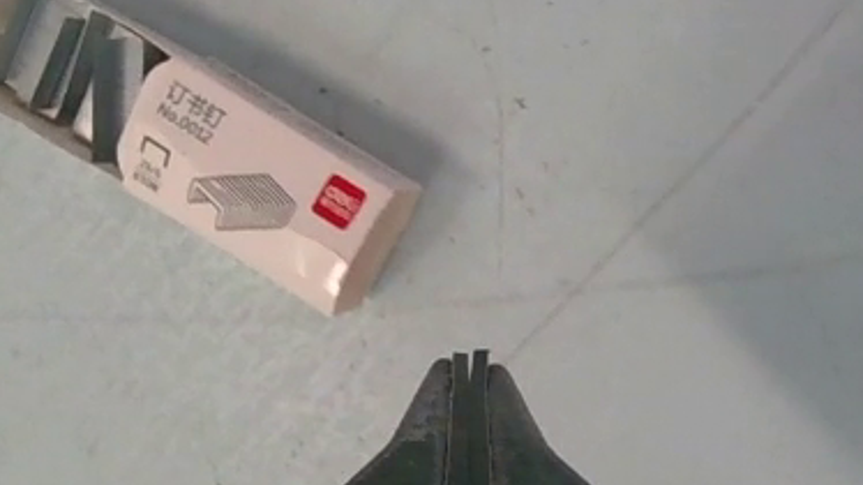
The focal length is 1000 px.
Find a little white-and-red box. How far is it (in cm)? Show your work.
Location: (254, 176)
Opposite edges: (129, 190), (209, 60)
Apparent span = √((209 − 129)² + (190 − 60)²) = 153 px
Physical span ≈ 3.1 cm
Distance from the camera = focal length × physical span / apparent span = 1000 × 3.1 / 153 = 20.3 cm
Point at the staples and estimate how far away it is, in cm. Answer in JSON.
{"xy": [58, 61], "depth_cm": 20.9}
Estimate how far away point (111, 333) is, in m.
0.23
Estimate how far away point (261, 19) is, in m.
0.21
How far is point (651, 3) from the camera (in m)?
0.19
